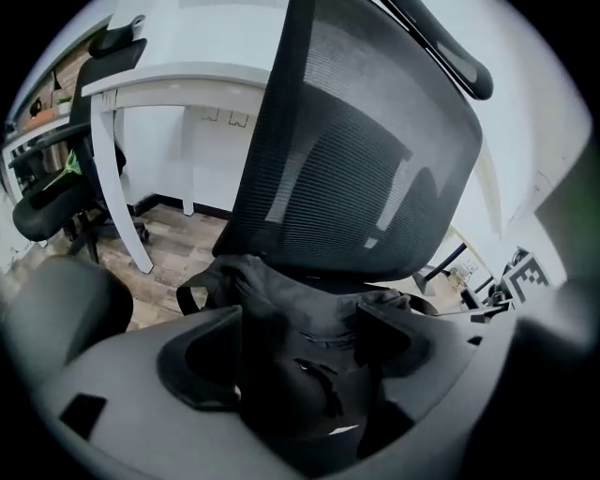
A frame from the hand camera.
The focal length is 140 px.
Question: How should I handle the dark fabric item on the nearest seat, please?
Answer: Please grip a secure fold or strap and lift it slowly so it doesn't snag on the chair.

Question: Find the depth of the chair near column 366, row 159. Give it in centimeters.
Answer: About 13.8 cm.

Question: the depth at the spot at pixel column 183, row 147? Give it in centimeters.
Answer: About 50.3 cm.

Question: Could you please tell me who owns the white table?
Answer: I'm sorry, but I can't tell from the photo who owns the table.

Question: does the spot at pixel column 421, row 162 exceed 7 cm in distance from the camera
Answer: yes

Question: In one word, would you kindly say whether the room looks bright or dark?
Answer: Bright

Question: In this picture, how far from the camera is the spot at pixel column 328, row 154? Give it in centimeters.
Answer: Close to 12.8 cm.

